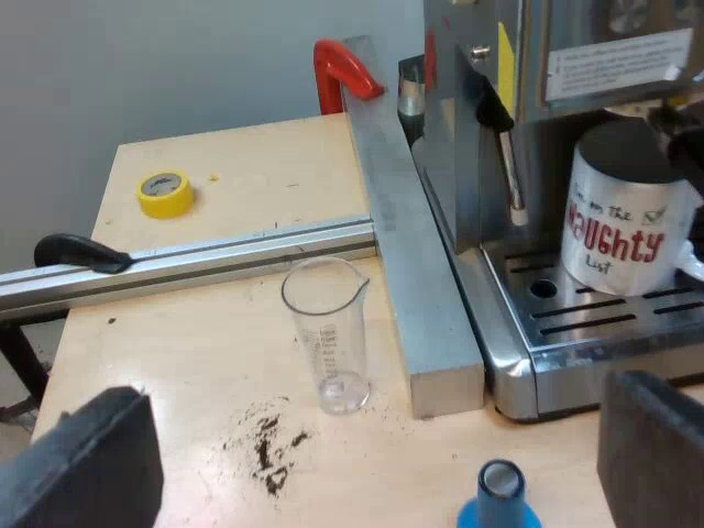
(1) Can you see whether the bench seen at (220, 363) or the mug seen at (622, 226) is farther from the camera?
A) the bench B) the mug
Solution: A
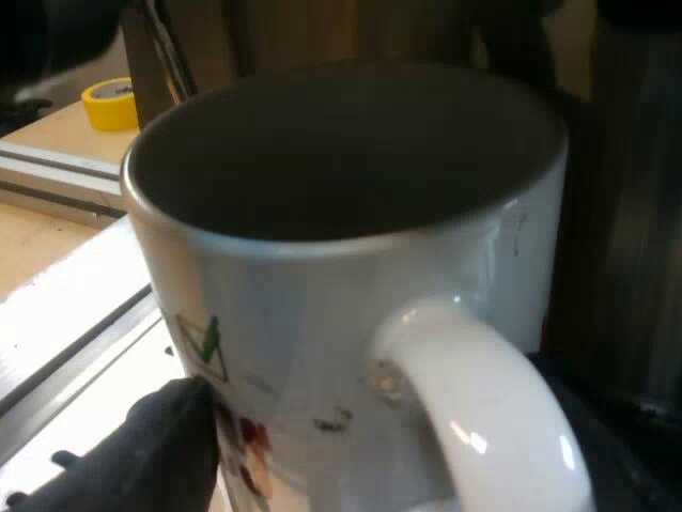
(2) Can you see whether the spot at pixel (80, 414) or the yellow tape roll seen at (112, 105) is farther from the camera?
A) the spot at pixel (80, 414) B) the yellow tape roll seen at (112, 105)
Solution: B
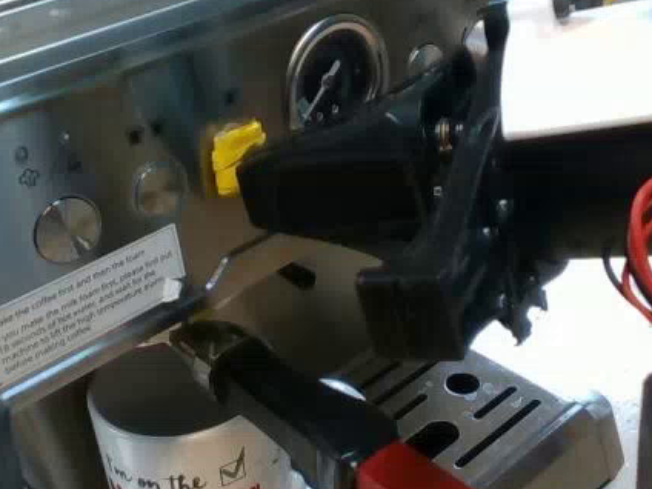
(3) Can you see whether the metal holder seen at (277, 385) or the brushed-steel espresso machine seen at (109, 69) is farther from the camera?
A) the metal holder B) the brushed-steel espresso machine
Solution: A
